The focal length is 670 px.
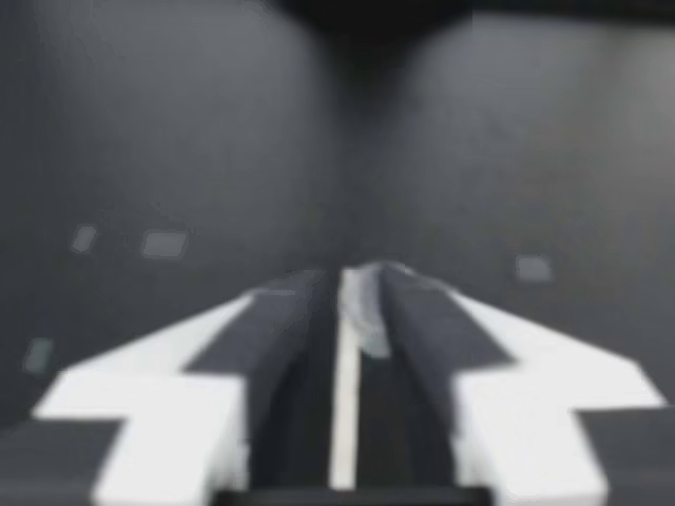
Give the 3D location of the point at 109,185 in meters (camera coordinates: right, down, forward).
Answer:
(-0.157, -0.041, 0.424)

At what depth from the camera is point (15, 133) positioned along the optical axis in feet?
1.481

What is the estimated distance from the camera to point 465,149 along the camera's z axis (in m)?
0.465

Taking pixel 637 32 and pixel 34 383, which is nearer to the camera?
pixel 34 383

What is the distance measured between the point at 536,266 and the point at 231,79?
0.265m

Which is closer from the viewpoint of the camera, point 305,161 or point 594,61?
point 305,161

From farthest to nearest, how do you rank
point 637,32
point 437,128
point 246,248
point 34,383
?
point 637,32
point 437,128
point 246,248
point 34,383

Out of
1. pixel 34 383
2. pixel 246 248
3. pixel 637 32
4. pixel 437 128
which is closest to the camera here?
pixel 34 383

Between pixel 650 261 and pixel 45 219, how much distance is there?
36.3cm

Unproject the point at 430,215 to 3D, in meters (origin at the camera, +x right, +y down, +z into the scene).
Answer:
(0.045, -0.021, 0.421)

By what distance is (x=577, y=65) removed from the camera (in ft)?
1.774

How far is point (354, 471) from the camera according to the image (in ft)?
1.010

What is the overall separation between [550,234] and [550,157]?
0.074 metres

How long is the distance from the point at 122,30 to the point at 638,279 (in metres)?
0.431

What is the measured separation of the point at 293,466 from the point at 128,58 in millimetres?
355

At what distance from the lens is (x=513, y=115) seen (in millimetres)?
492

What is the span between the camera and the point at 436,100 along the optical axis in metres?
0.500

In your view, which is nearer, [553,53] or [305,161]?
[305,161]

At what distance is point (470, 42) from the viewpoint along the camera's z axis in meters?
0.555

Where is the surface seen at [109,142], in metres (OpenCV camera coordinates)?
(-0.167, -0.071, 0.450)

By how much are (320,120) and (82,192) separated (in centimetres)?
16.5

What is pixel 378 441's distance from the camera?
1.042 feet

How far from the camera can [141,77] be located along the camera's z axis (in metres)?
0.501
